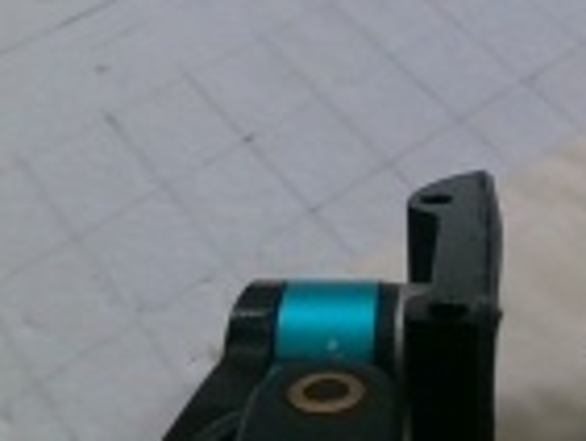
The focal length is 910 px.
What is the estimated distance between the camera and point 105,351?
0.171 m

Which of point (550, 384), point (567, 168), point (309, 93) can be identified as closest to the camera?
point (550, 384)

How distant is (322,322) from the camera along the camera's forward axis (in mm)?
83

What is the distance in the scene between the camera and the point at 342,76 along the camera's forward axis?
20.6 centimetres

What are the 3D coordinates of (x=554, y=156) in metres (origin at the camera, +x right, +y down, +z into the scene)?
(0.056, -0.014, 0.187)

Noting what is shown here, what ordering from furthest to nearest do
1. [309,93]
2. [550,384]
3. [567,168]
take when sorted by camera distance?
[309,93]
[567,168]
[550,384]

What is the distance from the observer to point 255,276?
177 mm

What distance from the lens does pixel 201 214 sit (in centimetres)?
18.7

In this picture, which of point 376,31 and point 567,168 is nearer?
point 567,168

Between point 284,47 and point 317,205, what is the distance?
0.152ft

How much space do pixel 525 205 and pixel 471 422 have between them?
11.1cm

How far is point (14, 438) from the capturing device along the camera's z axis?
0.535 feet

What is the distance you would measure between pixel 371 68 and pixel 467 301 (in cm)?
13.7

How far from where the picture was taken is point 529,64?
20.4 cm

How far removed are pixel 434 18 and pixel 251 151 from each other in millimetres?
58

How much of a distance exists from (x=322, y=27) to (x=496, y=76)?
0.043 meters

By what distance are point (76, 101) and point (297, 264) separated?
6.5 cm

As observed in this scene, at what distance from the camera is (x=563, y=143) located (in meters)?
0.190

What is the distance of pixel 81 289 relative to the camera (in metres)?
0.179

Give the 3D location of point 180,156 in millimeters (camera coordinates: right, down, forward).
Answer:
(-22, -14, 196)

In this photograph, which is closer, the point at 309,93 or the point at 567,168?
the point at 567,168

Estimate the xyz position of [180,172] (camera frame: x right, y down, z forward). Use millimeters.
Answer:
(-22, -10, 194)
